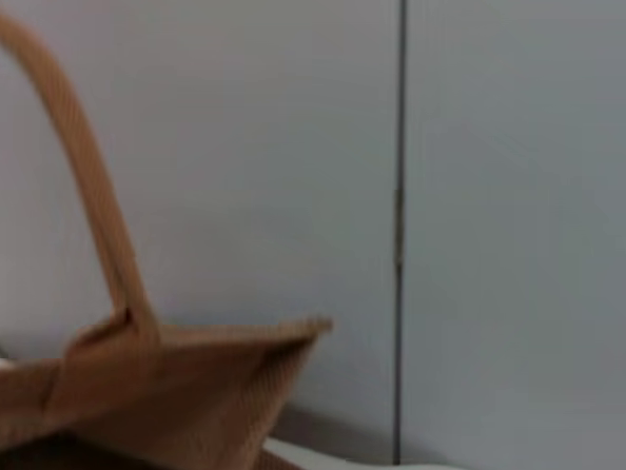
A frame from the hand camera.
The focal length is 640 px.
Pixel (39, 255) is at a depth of 50.1 cm.
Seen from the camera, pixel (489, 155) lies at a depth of 33.5 cm.
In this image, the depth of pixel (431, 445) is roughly 37.9 cm.
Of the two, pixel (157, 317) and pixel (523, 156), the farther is pixel (157, 317).
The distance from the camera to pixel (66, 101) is 45.9 cm.
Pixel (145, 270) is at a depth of 45.2 cm.
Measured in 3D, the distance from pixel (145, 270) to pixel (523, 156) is 26.5 cm.
